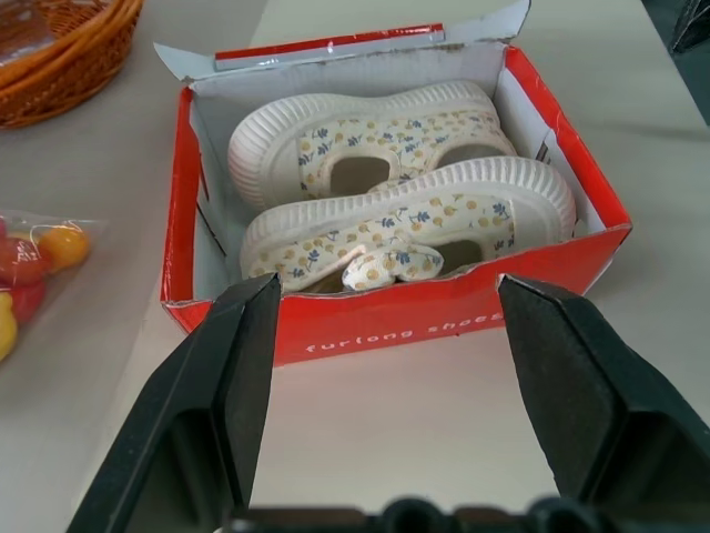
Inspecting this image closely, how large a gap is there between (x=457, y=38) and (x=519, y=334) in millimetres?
224

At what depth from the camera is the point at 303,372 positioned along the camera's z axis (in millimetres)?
229

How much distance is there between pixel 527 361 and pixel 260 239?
141 mm

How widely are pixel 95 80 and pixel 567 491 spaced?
43.0cm

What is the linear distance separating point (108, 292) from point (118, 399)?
71mm

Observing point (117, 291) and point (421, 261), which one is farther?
point (117, 291)

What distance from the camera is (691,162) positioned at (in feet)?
0.87

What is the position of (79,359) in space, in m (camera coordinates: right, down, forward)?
(-0.156, 0.051, 0.244)

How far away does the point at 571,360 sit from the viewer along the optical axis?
0.234 feet

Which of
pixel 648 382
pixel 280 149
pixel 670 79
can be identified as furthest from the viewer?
pixel 670 79

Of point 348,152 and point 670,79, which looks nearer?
point 348,152

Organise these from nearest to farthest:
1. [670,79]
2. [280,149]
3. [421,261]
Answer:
[421,261] < [280,149] < [670,79]

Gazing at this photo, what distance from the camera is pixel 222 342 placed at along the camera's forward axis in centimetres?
6.9

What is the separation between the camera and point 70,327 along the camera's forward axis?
25.5 centimetres

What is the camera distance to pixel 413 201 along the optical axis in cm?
19.8

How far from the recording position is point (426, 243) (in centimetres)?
19.1

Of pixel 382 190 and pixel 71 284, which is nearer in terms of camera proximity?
pixel 382 190

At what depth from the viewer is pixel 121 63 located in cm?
38.2

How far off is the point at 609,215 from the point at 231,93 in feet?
0.68

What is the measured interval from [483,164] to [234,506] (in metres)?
0.17

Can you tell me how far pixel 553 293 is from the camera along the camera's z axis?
0.08m

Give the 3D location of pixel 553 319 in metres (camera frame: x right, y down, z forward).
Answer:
(0.035, 0.009, 0.078)

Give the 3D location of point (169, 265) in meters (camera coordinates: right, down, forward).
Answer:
(-0.075, -0.001, 0.175)
